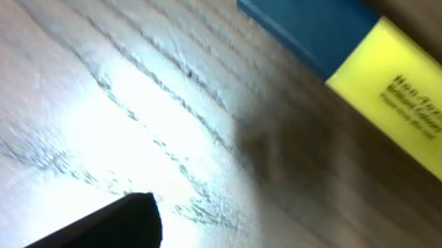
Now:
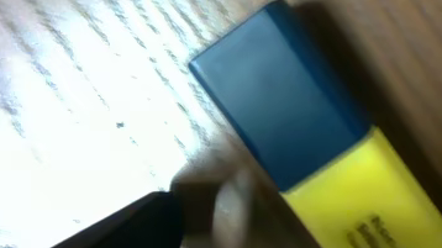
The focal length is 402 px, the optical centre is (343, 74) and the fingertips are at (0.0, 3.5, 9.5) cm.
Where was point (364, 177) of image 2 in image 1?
[383, 49]
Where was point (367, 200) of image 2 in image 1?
[389, 66]
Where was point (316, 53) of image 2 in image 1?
out of view
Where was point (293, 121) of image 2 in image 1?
[322, 21]
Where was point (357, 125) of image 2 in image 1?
[370, 14]
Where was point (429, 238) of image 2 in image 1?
[441, 85]
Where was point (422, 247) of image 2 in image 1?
[438, 92]
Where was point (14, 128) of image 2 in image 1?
[110, 99]
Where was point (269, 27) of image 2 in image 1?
out of view
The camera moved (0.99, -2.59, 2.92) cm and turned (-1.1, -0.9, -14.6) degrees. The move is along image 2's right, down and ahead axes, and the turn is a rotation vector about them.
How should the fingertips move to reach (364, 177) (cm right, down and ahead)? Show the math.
In image 1: (383, 49)
Lens distortion: small
With the camera's turn undone = (383, 49) rotated by (1.1, 0.9, 14.6) degrees = (395, 53)
Disparity in y = 53 - 177 = -124 px
Pixels from centre = 53 - 74 = -21 px
Depth = (focal length · move down - pixels from centre · move ahead) / disparity = (402 · (-2.59) - (-21) · 2.92) / (-124) = (-1041.18 - (-61.32)) / (-124) = -979.86 / (-124) = 7.9 cm
Right of the camera = (x - centre x) · depth / focal length = (364 - 343) · 7.9 / 402 = 0.4 cm
Down from the camera = (y - centre y) · depth / focal length = (177 - 74) · 7.9 / 402 = 2.0 cm
Offset = (right, down, depth) - fingertips = (0.4, 2.0, 7.9) - (0.0, 3.5, 9.5) = (0.4, -1.5, -1.6) cm
Between the fingers? no
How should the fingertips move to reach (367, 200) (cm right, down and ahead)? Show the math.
In image 1: (389, 66)
Lens distortion: small
With the camera's turn undone = (389, 66) rotated by (1.1, 0.9, 14.6) degrees = (397, 71)
Disparity in y = 71 - 200 = -129 px
Pixels from centre = 71 - 74 = -3 px
Depth = (focal length · move down - pixels from centre · move ahead) / disparity = (402 · (-2.59) - (-3) · 2.92) / (-129) = (-1041.18 - (-8.76)) / (-129) = -1032.42 / (-129) = 8.0 cm
Right of the camera = (x - centre x) · depth / focal length = (367 - 343) · 8.0 / 402 = 0.5 cm
Down from the camera = (y - centre y) · depth / focal length = (200 - 74) · 8.0 / 402 = 2.5 cm
Offset = (right, down, depth) - fingertips = (0.5, 2.5, 8.0) - (0.0, 3.5, 9.5) = (0.5, -1.0, -1.5) cm
Between the fingers? maybe
